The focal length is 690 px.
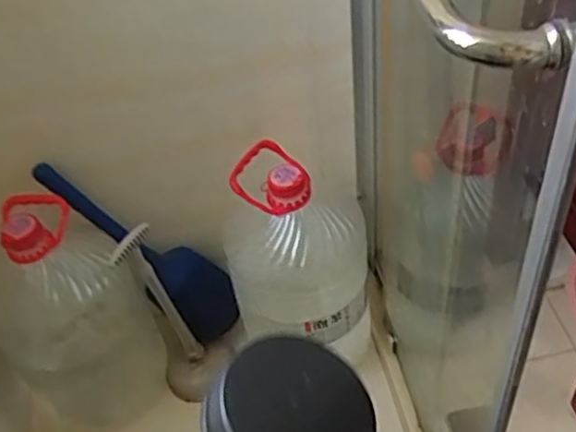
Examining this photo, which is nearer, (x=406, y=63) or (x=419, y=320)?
(x=406, y=63)

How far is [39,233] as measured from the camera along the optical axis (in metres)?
1.097

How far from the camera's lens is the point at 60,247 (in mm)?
1129

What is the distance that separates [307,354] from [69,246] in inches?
33.79

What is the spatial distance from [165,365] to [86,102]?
0.540 metres

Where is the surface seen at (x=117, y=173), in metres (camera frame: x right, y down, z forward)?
(-0.287, -0.072, 1.178)

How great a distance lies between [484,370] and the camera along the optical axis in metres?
1.278

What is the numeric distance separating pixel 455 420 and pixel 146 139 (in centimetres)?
73.1

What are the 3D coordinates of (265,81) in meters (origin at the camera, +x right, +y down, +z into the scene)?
(-0.036, -0.215, 1.109)

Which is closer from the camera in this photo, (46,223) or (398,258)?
(46,223)

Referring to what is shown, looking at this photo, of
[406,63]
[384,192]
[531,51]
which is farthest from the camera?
[384,192]

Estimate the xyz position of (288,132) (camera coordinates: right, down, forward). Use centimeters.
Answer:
(0.1, -14.4, 119.2)

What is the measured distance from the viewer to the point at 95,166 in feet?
3.821

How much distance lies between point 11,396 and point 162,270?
361mm

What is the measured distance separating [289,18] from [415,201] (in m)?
0.365

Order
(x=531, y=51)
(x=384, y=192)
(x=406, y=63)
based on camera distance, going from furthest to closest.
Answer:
1. (x=384, y=192)
2. (x=406, y=63)
3. (x=531, y=51)

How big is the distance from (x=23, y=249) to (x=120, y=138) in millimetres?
231

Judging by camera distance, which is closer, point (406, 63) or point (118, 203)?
point (406, 63)

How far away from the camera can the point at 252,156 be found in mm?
1113

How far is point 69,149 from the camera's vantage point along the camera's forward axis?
3.759 ft

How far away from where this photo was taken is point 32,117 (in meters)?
1.108

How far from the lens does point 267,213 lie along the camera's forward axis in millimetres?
1084

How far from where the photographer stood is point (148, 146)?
1151 mm
